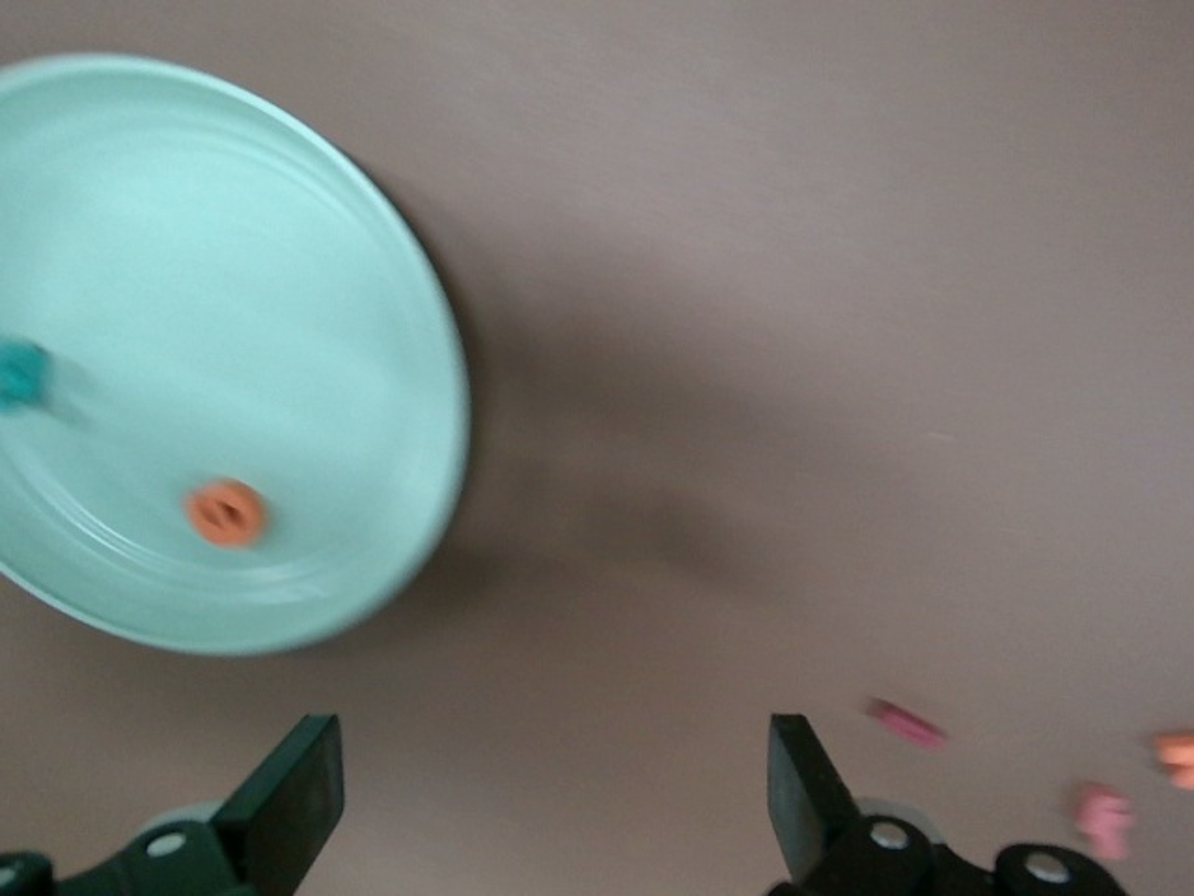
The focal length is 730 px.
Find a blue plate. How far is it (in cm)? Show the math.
Pixel: (230, 307)
Endpoints: (234, 86), (234, 652)
Size in pixels = 652 − 86 = 566 px
Actual size ≈ 19.1 cm
Depth = focal length × actual size / size in pixels = 730 × 19.1 / 566 = 24.6 cm
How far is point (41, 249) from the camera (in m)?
0.244
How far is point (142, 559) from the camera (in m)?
0.273
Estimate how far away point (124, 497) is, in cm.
27.0
